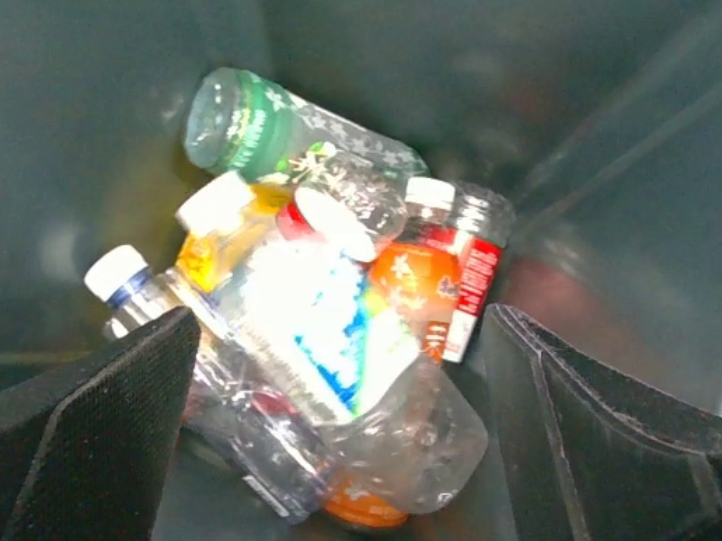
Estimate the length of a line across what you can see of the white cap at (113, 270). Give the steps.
Physical size ≈ 3.4 cm
Edges: (90, 290), (137, 251)
Size in the image = √((137 - 90)² + (290 - 251)²) = 61 px
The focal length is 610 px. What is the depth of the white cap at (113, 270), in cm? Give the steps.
Distance = focal length × physical size / size in the image = 610 × 3.4 / 61 = 34.0 cm
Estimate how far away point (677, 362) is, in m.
0.191
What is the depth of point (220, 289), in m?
0.314
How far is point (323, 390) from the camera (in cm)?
28.0
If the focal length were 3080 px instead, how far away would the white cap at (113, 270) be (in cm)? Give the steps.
Distance = focal length × physical size / size in the image = 3080 × 3.4 / 61 = 171.7 cm
